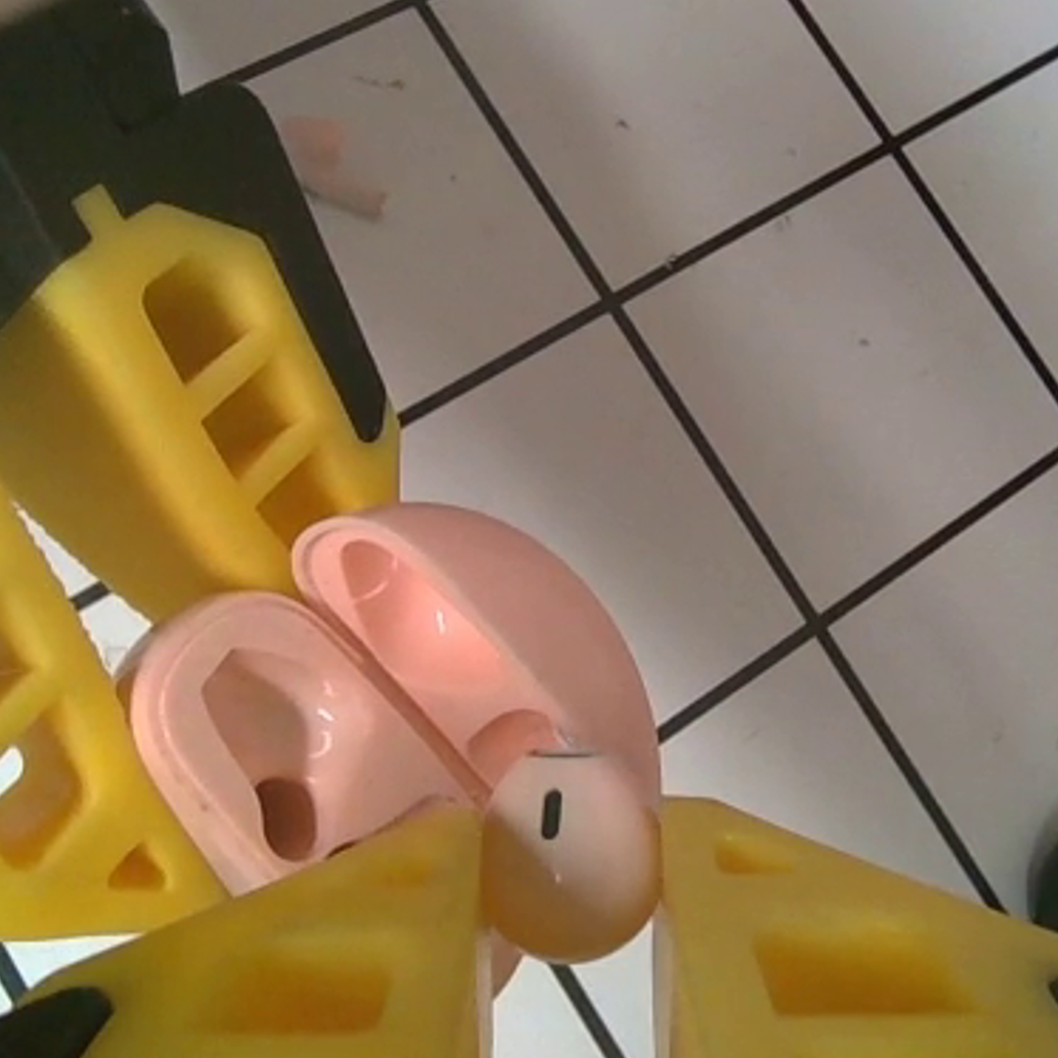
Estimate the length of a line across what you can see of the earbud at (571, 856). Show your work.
Real span: about 1.5 cm
Edges: (571, 753), (571, 960)
Span in the image = 960 - 753 = 207 px
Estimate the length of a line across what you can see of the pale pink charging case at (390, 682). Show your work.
Real span: about 4.5 cm
Edges: (136, 737), (618, 634)
Span in the image = sqrt((618 - 136)^2 + (737 - 634)^2) = 493 px
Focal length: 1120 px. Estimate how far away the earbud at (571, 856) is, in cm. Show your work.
Distance from the camera = focal length * real span / span in the image = 1120 * 1.5 / 207 = 8.1 cm
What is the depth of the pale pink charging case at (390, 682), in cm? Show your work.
Distance from the camera = focal length * real span / span in the image = 1120 * 4.5 / 493 = 10.2 cm
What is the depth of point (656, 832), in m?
0.084
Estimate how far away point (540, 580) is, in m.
0.106
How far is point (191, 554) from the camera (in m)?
0.110
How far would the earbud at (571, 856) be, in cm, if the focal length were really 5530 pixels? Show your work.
Distance from the camera = focal length * real span / span in the image = 5530 * 1.5 / 207 = 40.1 cm
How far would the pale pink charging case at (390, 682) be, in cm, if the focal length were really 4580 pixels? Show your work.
Distance from the camera = focal length * real span / span in the image = 4580 * 4.5 / 493 = 41.8 cm
